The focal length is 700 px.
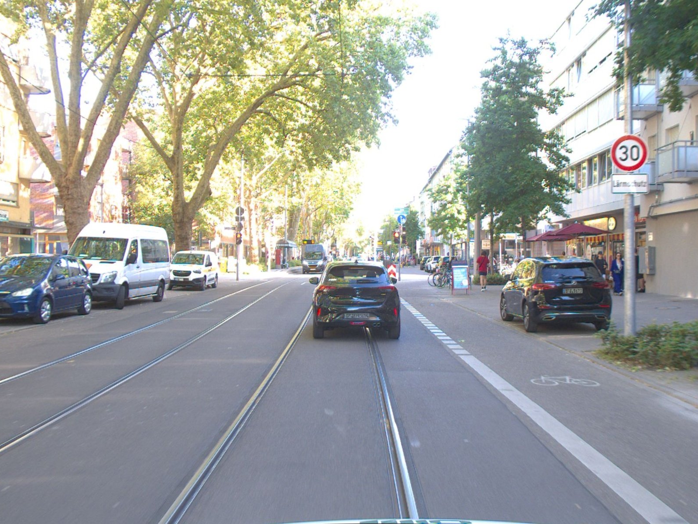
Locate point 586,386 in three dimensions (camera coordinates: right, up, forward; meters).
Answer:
(2.96, -1.49, 8.70)

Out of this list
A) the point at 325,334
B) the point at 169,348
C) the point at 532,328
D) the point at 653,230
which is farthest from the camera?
the point at 653,230

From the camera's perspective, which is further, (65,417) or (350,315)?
(350,315)

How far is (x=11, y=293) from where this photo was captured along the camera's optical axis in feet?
54.0

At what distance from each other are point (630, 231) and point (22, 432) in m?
30.4

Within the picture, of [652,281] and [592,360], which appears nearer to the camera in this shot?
[592,360]

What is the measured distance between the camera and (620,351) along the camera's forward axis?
1113cm

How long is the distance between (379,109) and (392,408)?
1344 inches

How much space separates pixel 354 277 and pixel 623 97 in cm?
1812

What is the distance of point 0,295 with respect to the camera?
53.8 feet

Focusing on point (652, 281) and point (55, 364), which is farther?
point (652, 281)

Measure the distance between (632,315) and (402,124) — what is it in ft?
81.0

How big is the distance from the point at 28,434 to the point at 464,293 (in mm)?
24296

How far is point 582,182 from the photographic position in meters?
36.2

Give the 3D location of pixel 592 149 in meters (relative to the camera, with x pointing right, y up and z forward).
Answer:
(11.90, 5.22, 33.97)

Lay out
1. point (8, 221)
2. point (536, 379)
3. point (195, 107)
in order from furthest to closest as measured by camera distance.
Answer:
point (195, 107) > point (8, 221) > point (536, 379)

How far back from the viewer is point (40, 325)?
1692 centimetres

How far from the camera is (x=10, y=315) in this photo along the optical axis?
16347mm

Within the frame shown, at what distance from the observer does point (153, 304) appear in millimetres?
24070

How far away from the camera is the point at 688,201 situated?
23.6 metres

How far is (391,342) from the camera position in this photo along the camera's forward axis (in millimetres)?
12934

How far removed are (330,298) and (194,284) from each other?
21345 millimetres

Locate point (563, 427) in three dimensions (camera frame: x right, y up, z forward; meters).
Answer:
(2.02, -1.49, 6.56)
